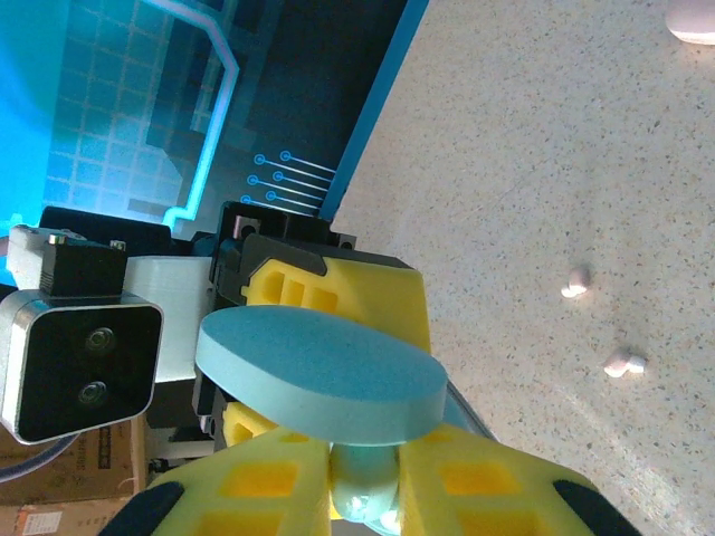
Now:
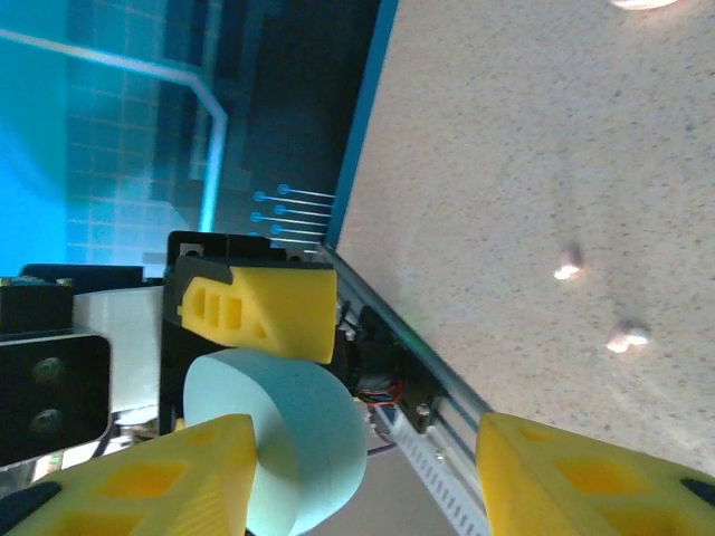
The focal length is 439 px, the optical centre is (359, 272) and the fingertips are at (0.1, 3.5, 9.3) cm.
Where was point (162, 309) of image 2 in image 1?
[210, 284]
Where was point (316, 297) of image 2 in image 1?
[408, 299]
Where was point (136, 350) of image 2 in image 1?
[178, 322]
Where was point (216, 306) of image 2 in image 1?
[298, 295]
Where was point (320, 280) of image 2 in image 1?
[410, 281]
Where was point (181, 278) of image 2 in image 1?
[252, 258]
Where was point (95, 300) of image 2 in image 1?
[142, 266]
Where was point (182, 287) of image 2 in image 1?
[252, 267]
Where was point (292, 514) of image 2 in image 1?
out of view
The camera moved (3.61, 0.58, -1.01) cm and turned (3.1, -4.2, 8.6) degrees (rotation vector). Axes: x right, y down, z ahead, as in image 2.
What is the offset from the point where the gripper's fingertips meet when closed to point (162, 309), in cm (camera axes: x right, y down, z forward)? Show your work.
Same point in image 1: (210, 284)
Lens distortion: small
With the camera's turn undone = (210, 284) rotated by (-3.1, 4.2, -8.6) degrees = (250, 327)
Disparity in x = 250 − 162 = 88 px
Pixels from centre = 250 − 359 = -109 px
Depth = (focal length × move right − pixels from centre × move ahead) / disparity = (439 × 3.61 − (-109) × (-1.01)) / 88 = (1584.79 − 110.09) / 88 = 1474.7 / 88 = 16.8 cm
Right of the camera = (x − centre x) × depth / focal length = (162 − 359) × 16.8 / 439 = -7.5 cm
Down from the camera = (y − centre y) × depth / focal length = (309 − 272) × 16.8 / 439 = 1.4 cm
Offset = (right, down, depth) − fingertips = (-7.5, 1.4, 16.8) − (0.1, 3.5, 9.3) = (-7.6, -2.1, 7.5) cm
If I closed now, would that point be between the fingertips? no
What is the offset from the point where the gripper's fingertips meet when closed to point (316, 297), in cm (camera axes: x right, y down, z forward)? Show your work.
Same point in image 1: (408, 299)
Lens distortion: small
With the camera's turn undone = (408, 299) rotated by (-3.1, 4.2, -8.6) degrees = (446, 313)
Disparity in x = 446 − 316 = 130 px
Pixels from centre = 446 − 359 = 87 px
Depth = (focal length × move right − pixels from centre × move ahead) / disparity = (439 × 3.61 − 87 × (-1.01)) / 130 = (1584.79 − (-87.87)) / 130 = 1672.66 / 130 = 12.9 cm
Right of the camera = (x − centre x) × depth / focal length = (316 − 359) × 12.9 / 439 = -1.3 cm
Down from the camera = (y − centre y) × depth / focal length = (297 − 272) × 12.9 / 439 = 0.7 cm
Offset = (right, down, depth) − fingertips = (-1.3, 0.7, 12.9) − (0.1, 3.5, 9.3) = (-1.4, -2.8, 3.6) cm
If I closed now, would that point be between the fingertips? no
